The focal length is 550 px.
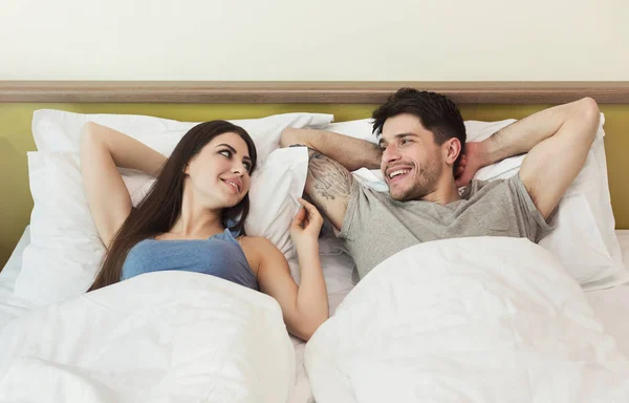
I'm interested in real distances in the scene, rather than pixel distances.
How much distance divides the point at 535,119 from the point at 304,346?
0.93m

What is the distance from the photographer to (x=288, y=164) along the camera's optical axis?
1596 mm

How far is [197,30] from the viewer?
5.85ft

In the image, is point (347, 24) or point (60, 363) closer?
point (60, 363)

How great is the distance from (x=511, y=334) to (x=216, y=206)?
0.82 m

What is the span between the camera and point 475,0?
1.77 metres

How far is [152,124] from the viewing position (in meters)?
1.70

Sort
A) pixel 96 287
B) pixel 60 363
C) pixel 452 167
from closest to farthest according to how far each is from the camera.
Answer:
1. pixel 60 363
2. pixel 96 287
3. pixel 452 167

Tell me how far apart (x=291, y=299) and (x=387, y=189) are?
48cm

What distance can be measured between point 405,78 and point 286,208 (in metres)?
0.63

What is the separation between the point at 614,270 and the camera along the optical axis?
1.51m

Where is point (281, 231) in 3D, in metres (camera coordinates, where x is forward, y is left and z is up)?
(1.57, 0.09, -0.09)

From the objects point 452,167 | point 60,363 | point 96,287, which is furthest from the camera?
point 452,167

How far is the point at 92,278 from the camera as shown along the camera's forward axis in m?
1.42

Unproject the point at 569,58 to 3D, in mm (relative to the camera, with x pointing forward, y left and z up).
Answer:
(1819, -851, 477)

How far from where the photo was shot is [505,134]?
162 cm

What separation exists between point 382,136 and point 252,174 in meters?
0.40

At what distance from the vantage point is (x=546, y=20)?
1.79m

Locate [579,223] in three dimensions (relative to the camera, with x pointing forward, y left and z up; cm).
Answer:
(153, -74, -6)

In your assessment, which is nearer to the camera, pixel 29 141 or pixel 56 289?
pixel 56 289

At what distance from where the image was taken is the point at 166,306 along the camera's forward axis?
1096 mm

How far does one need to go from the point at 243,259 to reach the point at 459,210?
1.95 feet
